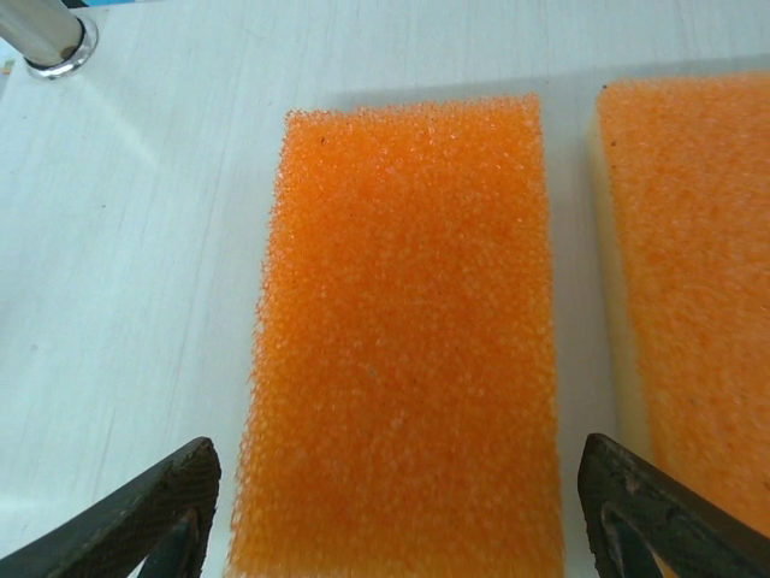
my fingertips and the orange sponge located at 403,325, less than 5 centimetres apart? Answer yes or no.
Yes.
